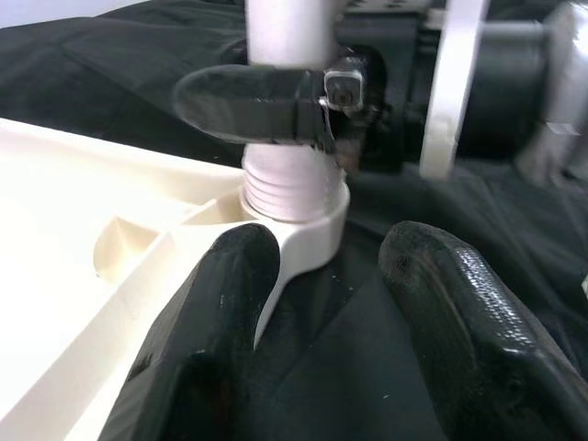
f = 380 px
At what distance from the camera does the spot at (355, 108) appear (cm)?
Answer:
Maybe 11.9 centimetres.
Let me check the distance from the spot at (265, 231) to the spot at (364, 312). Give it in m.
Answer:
Around 0.126 metres.
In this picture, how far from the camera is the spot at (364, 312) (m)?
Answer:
0.202 metres or so.
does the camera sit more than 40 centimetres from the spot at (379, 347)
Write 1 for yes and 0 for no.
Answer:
0
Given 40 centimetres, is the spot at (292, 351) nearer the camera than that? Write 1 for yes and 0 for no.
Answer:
1
